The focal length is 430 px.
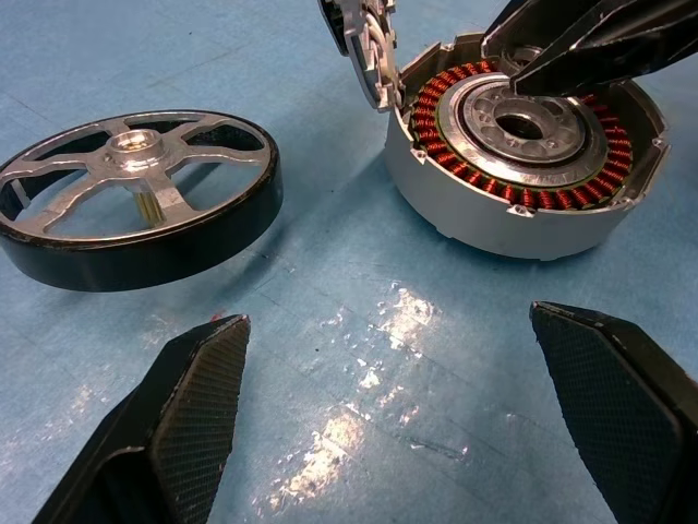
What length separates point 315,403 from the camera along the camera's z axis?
0.395 feet

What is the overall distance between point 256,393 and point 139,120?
110mm

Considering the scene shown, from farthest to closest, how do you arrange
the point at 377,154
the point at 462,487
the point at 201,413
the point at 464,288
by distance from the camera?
the point at 377,154, the point at 464,288, the point at 462,487, the point at 201,413

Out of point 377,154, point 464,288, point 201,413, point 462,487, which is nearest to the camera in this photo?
point 201,413

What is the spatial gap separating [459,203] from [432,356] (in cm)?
4.8

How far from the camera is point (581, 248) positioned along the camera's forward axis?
144mm

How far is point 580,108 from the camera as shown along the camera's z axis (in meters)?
0.161

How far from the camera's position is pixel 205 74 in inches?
8.25

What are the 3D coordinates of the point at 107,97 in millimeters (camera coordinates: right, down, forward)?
(-111, -76, 195)

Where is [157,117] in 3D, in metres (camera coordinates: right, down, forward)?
(-0.071, -0.054, 0.158)

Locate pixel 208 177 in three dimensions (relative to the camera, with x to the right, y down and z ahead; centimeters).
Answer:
(-5.4, -3.3, 16.5)

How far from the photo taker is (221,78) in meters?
0.209

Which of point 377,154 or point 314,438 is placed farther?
point 377,154

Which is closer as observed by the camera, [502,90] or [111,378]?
[111,378]

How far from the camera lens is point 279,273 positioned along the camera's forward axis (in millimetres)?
146

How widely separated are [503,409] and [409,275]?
5.2 cm

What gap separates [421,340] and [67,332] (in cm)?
10.7

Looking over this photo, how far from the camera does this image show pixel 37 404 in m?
0.116

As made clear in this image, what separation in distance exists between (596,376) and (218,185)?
13.6cm

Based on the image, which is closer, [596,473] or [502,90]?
[596,473]

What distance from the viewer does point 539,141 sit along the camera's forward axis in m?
0.151

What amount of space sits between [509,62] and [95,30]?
20.9cm

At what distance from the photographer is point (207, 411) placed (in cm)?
7.7
